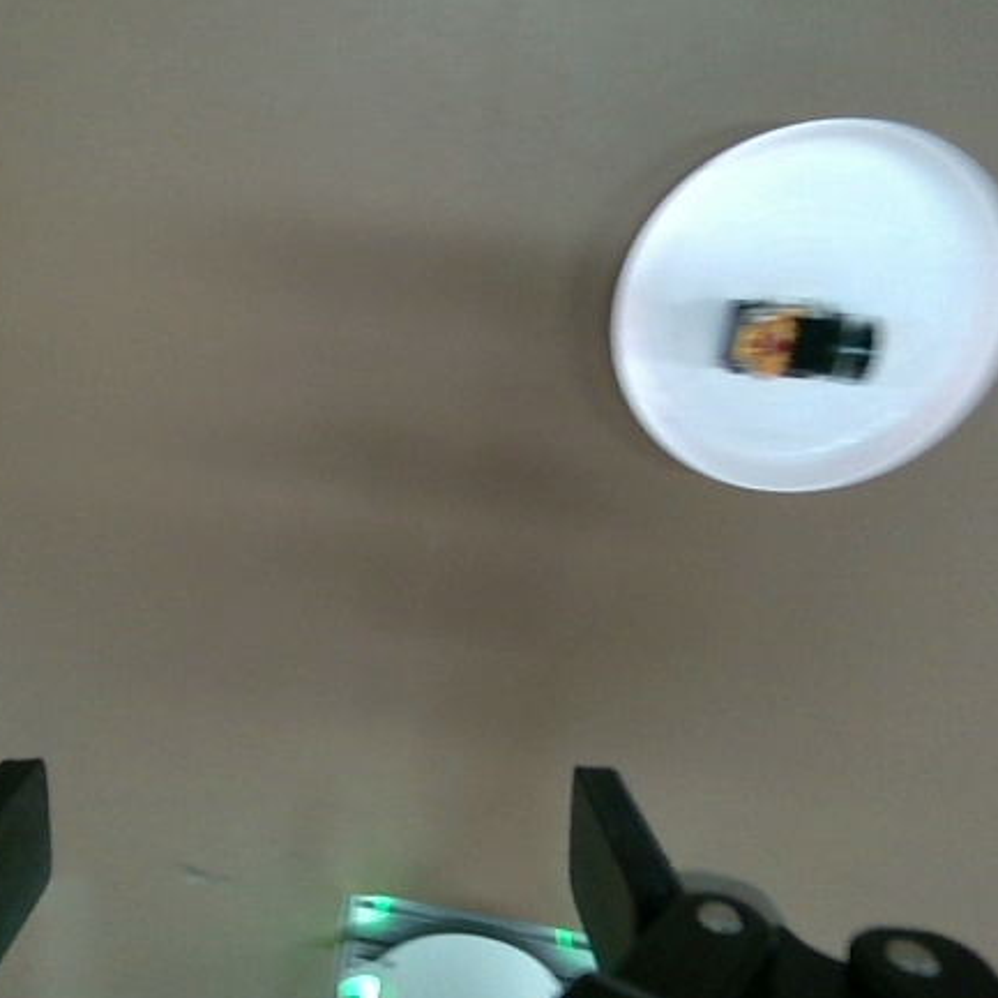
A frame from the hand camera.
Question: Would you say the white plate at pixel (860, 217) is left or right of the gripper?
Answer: Right

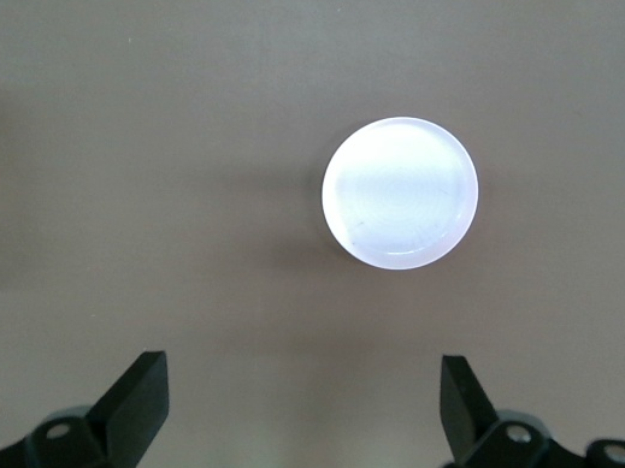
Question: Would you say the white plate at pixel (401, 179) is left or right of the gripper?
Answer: Right

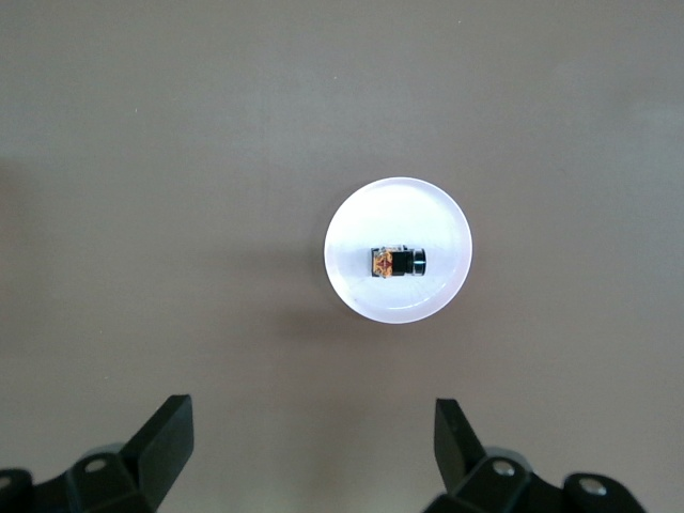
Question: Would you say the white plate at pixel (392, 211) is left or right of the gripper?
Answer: Right

